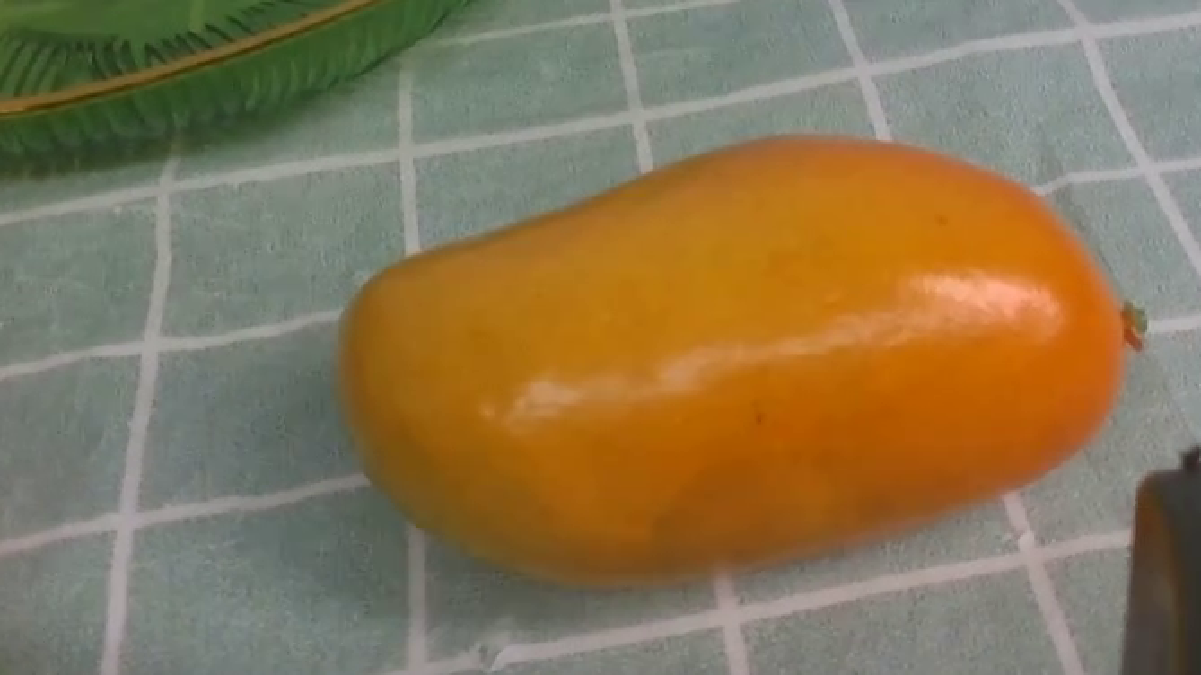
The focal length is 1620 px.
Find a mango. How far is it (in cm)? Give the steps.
Pixel: (708, 377)
Opposite edges: (365, 467), (1094, 259)
Size in pixels = sqrt((1094 - 365)^2 + (467 - 259)^2) = 758 px
Actual size: about 11.2 cm
Depth = focal length * actual size / size in pixels = 1620 * 11.2 / 758 = 23.9 cm
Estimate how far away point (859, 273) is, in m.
0.231
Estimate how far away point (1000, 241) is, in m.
0.238
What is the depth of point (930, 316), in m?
0.229
